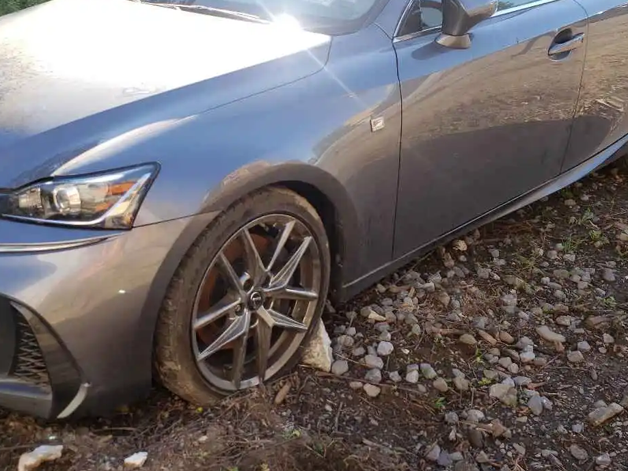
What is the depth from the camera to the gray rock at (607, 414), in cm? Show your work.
Edges: (588, 423), (621, 405)
True span across the view ≈ 13.1 cm
Span in the image = √((621 − 588)² + (423 − 405)²) = 38 px
Focal length ≈ 830 px
Depth = focal length × true span / span in the image = 830 × 13.1 / 38 = 286.1 cm
